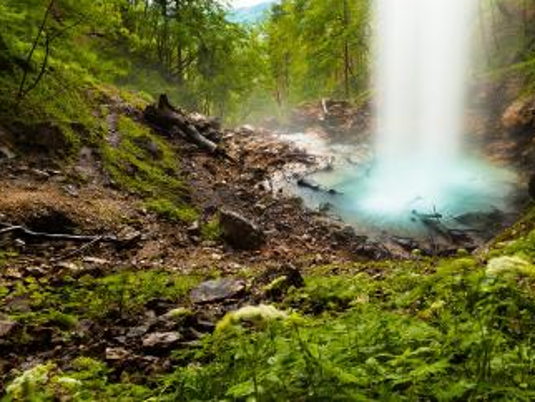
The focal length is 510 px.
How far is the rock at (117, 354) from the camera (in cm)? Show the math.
Opposite edges: (103, 354), (132, 354)
Actual span ~ 22.4 cm
Apparent span = 132 - 103 = 29 px
Depth = focal length * actual span / apparent span = 510 * 22.4 / 29 = 393.9 cm
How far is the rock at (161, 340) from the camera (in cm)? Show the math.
Opposite edges: (141, 340), (181, 339)
Actual span ~ 33.2 cm
Apparent span = sqrt((181 - 141)**2 + (340 - 339)**2) = 40 px
Depth = focal length * actual span / apparent span = 510 * 33.2 / 40 = 423.3 cm
